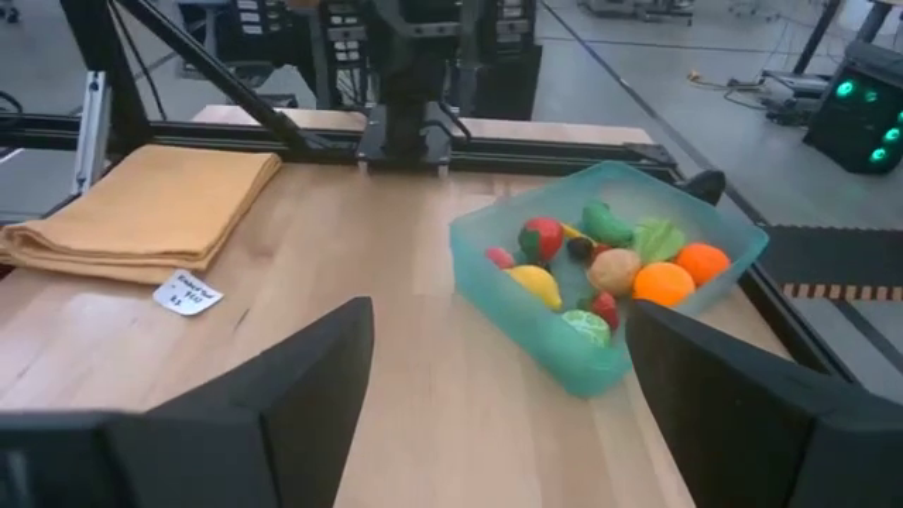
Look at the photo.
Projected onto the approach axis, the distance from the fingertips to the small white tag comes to 27cm.
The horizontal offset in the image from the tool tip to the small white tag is 25cm to the left.
